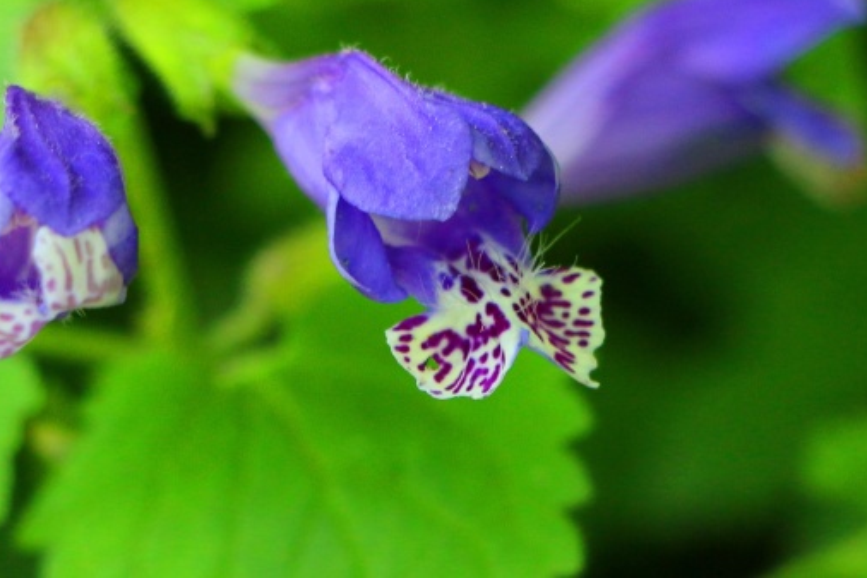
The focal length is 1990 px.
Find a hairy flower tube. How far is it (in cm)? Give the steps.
Position in the image: (429, 215)
Edges: (254, 57), (583, 383)
Apparent size = sqrt((583 - 254)**2 + (383 - 57)**2) = 463 px
True size ~ 3.3 cm
Distance = focal length * true size / apparent size = 1990 * 3.3 / 463 = 14.2 cm
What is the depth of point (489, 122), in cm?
14.3
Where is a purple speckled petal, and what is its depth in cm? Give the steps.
Position in the image: (499, 323)
Edges: (389, 347), (598, 302)
Apparent size = sqrt((598 - 389)**2 + (347 - 302)**2) = 214 px
True size ~ 1.5 cm
Distance = focal length * true size / apparent size = 1990 * 1.5 / 214 = 13.9 cm
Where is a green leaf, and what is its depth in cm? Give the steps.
Position in the image: (317, 465)
Edges: (50, 486), (574, 460)
Apparent size = sqrt((574 - 50)**2 + (486 - 460)**2) = 525 px
True size ~ 4.5 cm
Distance = focal length * true size / apparent size = 1990 * 4.5 / 525 = 17.1 cm
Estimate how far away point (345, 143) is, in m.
0.145
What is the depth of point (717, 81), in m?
0.208
